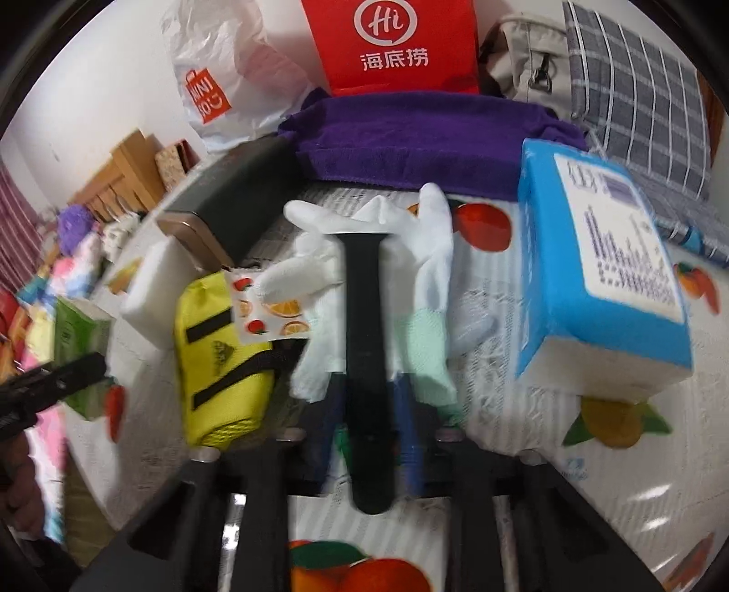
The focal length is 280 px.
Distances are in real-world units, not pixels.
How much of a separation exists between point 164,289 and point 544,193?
0.802 ft

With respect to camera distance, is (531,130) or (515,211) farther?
(531,130)

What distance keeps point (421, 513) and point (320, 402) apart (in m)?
0.072

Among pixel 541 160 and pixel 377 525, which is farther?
pixel 541 160

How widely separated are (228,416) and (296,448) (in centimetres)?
5.9

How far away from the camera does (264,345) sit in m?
0.134

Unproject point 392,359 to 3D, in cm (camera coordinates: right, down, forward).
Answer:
(1.0, 2.3, 12.6)

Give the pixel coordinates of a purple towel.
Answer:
(424, 146)

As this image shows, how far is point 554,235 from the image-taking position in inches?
3.95

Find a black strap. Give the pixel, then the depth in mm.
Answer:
[365, 346], 123 mm

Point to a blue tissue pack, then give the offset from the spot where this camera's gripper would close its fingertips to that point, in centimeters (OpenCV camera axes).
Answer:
(602, 273), offset (9.3, -5.1, -4.4)

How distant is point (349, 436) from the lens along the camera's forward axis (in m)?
0.111

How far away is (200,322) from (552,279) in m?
0.191

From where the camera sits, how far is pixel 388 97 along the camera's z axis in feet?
1.034

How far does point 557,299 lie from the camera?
8.6cm

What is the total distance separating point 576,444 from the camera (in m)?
0.099

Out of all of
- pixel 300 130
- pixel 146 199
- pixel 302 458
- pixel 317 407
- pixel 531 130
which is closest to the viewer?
pixel 302 458

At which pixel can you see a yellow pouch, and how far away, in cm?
(219, 355), 14.5 cm

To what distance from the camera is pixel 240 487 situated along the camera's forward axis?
63 mm

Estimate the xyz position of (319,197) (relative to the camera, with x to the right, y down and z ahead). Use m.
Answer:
(-0.047, -0.104, 0.242)

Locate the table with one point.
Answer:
(592,492)

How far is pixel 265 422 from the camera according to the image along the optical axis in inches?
5.37
